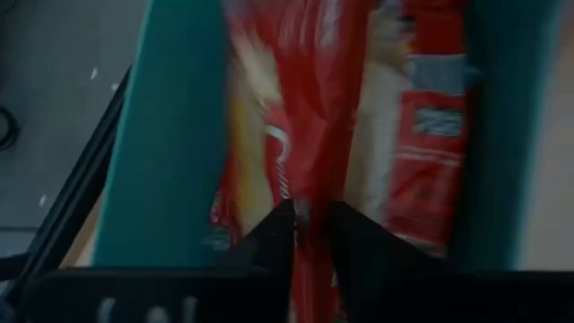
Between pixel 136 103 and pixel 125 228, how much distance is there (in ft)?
0.200

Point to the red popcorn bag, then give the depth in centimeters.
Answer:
(300, 194), 10.0 centimeters

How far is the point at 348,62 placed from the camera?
10.2cm

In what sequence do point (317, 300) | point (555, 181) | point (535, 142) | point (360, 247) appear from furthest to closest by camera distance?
point (555, 181), point (535, 142), point (317, 300), point (360, 247)

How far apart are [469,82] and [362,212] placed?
100mm

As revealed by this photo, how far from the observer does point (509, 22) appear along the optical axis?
14.8cm

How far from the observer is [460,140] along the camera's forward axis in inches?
6.44

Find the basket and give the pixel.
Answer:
[166, 135]

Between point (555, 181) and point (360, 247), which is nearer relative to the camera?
point (360, 247)

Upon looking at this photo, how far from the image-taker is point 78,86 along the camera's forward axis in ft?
4.552

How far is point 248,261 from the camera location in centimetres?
6.2

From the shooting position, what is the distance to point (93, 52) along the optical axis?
4.540ft

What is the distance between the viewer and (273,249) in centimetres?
6.7

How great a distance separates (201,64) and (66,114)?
1.593 metres

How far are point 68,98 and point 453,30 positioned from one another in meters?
1.710

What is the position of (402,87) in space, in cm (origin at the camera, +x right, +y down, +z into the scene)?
(6.9, -4.7, 17.6)

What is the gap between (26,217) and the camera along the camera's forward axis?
1.399 metres

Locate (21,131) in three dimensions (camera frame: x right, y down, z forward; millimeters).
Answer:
(-1367, -170, 1466)

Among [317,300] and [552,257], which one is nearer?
[317,300]
